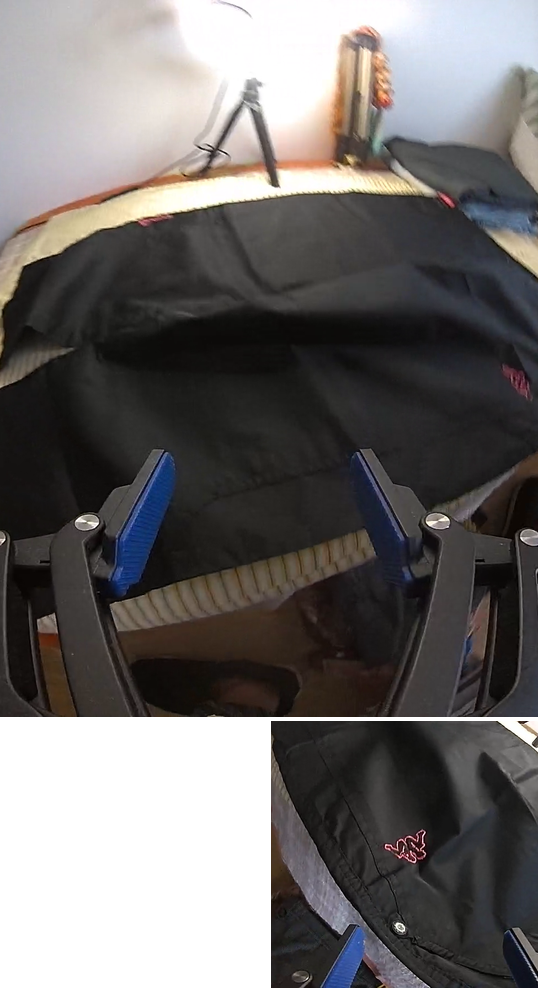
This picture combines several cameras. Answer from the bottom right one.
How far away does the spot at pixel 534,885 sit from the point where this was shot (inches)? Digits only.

7.2

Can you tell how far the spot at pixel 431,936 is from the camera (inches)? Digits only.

5.5

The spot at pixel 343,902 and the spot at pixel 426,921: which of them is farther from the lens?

spot at pixel 343,902

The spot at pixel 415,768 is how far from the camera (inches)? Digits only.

9.0

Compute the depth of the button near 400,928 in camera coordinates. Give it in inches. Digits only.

5.3

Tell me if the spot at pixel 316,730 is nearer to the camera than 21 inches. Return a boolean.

true

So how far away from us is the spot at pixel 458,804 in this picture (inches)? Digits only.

8.3

